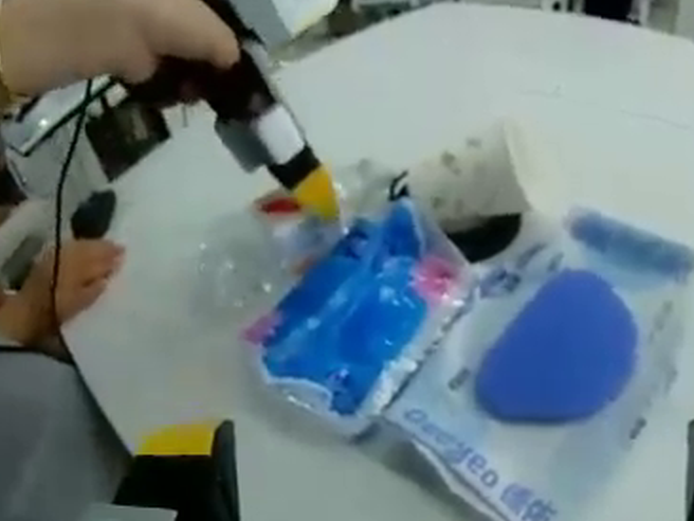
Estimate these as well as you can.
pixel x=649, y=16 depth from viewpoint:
1887 millimeters.
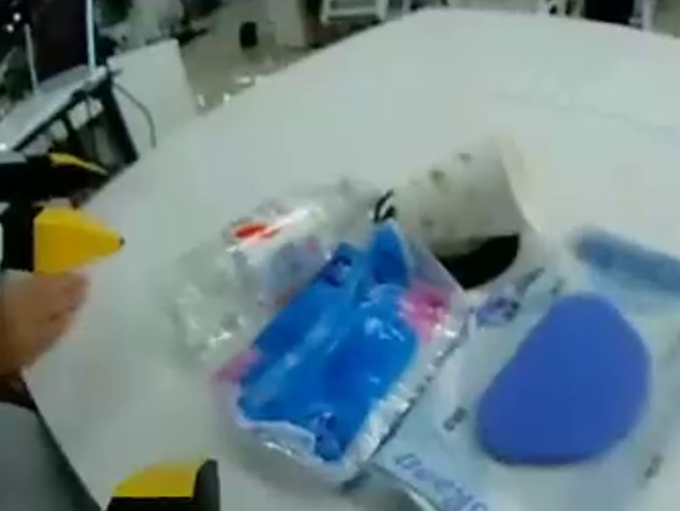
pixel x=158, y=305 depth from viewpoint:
330 millimeters.
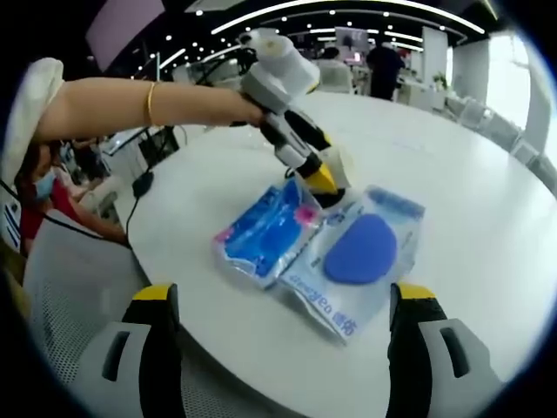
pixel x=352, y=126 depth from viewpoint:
501 millimeters.
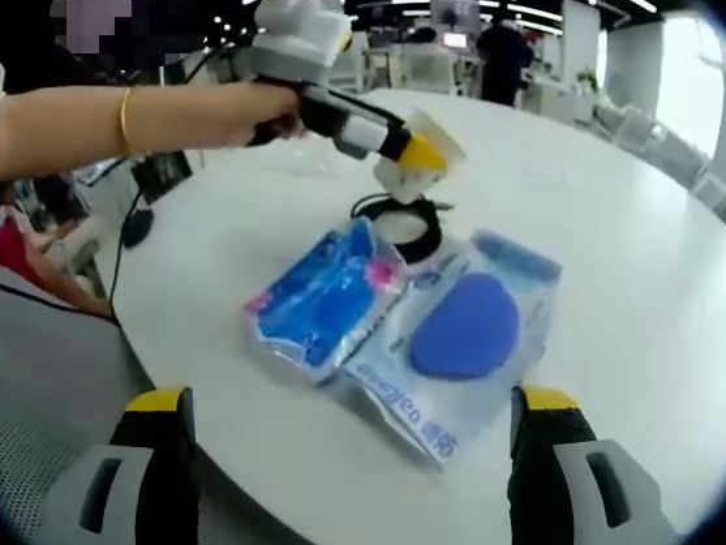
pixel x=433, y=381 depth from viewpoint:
186 millimeters.
